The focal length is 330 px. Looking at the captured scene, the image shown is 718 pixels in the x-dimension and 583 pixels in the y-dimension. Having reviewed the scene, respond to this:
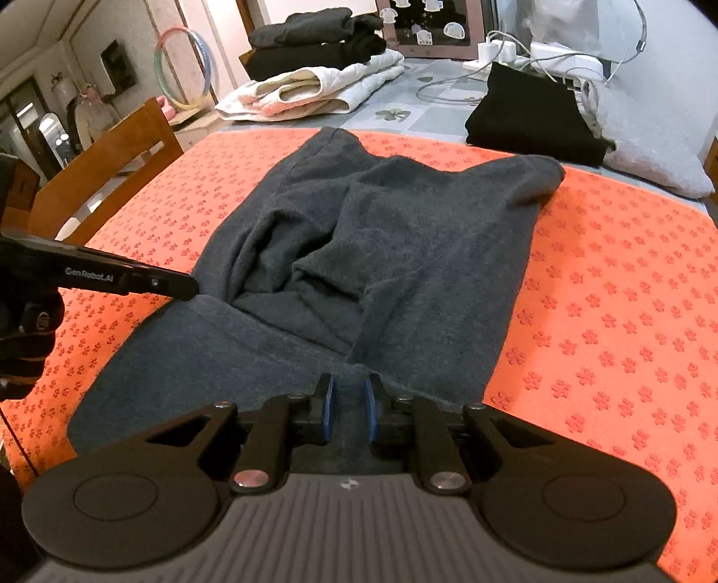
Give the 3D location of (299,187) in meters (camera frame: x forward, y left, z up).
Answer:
(0.249, 0.041, 0.091)

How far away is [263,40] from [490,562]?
0.704 metres

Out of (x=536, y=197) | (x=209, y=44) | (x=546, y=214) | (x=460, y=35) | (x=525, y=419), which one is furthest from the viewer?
(x=209, y=44)

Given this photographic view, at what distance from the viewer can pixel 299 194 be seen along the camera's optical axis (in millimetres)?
235

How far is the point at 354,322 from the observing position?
0.566ft

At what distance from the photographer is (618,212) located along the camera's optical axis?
226mm

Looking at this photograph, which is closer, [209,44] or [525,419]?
[525,419]

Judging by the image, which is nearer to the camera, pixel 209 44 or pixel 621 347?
pixel 621 347

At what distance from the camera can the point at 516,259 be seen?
180mm

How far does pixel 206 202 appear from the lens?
0.367 meters

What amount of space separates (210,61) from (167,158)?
243.3 cm

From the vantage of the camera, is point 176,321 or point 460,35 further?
point 460,35

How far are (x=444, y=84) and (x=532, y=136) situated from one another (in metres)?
0.305

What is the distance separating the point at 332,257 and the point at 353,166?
0.142 meters

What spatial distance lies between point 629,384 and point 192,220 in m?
0.428

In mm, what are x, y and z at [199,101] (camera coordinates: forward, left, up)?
(2506, 1449, 1908)

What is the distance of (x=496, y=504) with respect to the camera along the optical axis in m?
0.047

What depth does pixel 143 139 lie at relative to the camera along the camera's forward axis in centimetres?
56.0

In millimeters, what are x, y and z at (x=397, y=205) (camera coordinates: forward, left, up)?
(214, -30, 64)

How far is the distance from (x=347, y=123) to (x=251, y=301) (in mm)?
342

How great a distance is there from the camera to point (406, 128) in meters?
0.389

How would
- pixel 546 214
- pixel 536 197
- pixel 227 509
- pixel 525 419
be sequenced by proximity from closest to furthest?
pixel 227 509 → pixel 525 419 → pixel 536 197 → pixel 546 214

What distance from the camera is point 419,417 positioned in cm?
8.3
